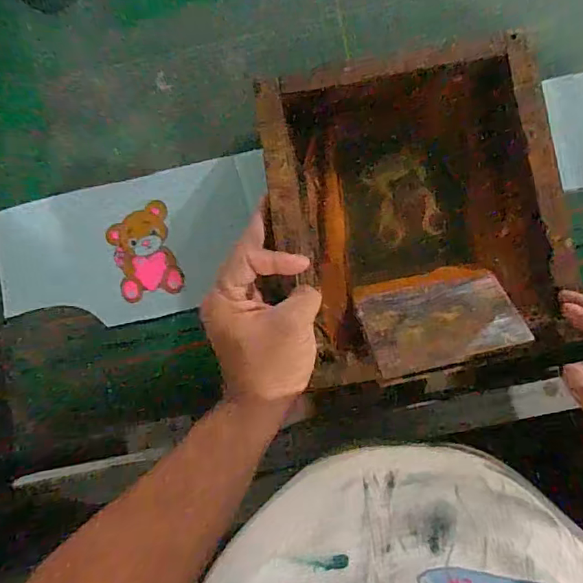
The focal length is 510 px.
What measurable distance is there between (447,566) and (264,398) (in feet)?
0.514

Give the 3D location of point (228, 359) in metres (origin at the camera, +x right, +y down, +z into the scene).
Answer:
(-0.045, 0.049, 0.375)

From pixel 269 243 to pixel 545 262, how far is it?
225 mm

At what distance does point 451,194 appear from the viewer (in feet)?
1.448

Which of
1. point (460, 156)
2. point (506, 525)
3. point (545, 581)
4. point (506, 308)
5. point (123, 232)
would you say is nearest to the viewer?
point (545, 581)

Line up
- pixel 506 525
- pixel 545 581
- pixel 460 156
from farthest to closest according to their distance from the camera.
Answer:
pixel 460 156 → pixel 506 525 → pixel 545 581

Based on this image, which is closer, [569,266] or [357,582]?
[357,582]

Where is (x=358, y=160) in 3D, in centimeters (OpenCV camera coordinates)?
(6.1, -11.8, 45.4)

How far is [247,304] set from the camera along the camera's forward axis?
1.242ft

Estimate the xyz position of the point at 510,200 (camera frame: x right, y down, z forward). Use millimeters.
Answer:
(185, -77, 417)

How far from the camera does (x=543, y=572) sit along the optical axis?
272 millimetres

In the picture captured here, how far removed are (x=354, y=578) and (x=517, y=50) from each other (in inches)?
15.99

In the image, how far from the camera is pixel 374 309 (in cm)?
41.8

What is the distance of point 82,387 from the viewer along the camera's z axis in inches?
18.94

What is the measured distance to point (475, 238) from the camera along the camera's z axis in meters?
0.433

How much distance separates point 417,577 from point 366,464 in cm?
9.9

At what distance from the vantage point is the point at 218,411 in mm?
374

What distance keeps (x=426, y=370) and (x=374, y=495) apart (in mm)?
96

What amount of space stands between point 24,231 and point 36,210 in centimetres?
2.3

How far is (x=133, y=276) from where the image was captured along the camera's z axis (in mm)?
486

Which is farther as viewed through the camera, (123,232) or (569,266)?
(123,232)

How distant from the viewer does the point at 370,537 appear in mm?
296
